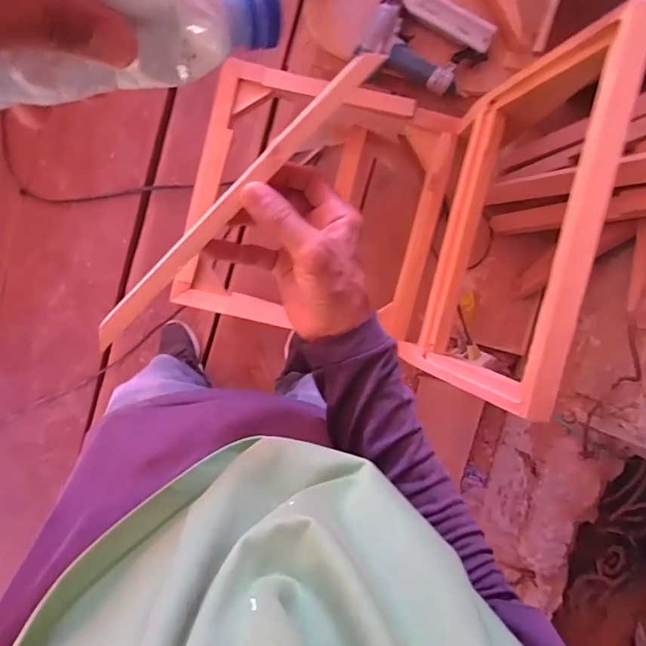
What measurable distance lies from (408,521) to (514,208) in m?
1.110

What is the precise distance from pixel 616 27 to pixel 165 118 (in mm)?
1114

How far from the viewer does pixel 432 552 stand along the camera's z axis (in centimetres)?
22.6

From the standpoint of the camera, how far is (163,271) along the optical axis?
32.5cm

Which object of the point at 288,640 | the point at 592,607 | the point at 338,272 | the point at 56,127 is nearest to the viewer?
the point at 288,640

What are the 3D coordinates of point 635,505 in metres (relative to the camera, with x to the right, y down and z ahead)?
(1.014, 0.592, 1.492)

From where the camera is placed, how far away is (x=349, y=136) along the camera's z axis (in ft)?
3.188

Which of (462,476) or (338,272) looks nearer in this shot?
(338,272)

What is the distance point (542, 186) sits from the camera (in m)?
1.096

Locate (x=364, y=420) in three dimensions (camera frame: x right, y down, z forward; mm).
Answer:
(31, 74, 346)

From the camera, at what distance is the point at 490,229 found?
1.252 m

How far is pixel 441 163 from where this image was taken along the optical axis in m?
0.877

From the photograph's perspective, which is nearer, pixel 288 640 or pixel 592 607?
pixel 288 640

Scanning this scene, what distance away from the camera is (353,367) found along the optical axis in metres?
0.335

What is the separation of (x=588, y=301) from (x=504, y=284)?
271 mm

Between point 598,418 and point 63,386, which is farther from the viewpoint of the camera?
point 63,386

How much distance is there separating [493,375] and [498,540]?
851mm

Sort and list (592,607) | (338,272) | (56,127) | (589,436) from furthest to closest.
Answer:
(592,607)
(56,127)
(589,436)
(338,272)

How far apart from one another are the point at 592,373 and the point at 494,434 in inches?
15.96

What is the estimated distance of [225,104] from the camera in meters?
0.882

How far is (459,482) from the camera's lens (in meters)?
1.341

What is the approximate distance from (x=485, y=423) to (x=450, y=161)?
807mm

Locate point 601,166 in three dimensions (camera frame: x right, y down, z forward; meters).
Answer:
(0.306, -0.172, 0.505)
